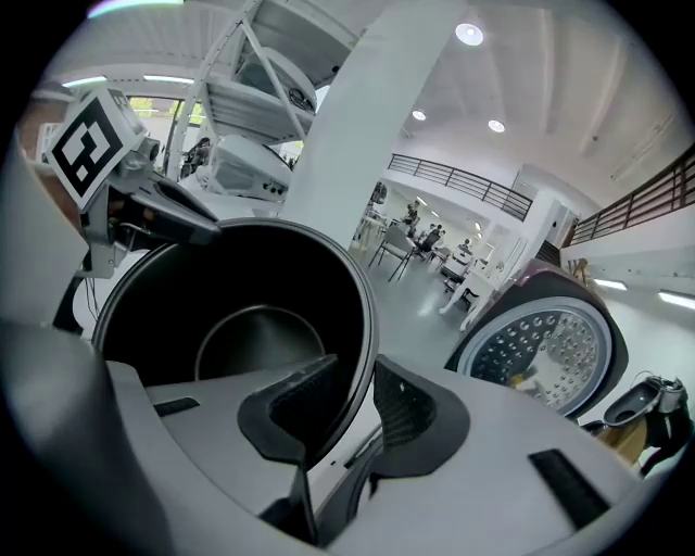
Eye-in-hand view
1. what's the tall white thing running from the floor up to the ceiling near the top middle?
a white pillar
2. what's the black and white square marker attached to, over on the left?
another gripper
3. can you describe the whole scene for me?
it's a fisheye view from a gripper in a big, bright white room with a railed upper level. a dark round pot sits right by the gripper's fingers, with an open lid to the right of it. there are shelves on the left, and chairs and people working in the background.
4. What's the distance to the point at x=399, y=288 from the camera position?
2.52m
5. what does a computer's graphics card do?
it handles drawing the images that show up on your screen.
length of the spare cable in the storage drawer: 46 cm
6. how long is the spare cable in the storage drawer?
46 cm
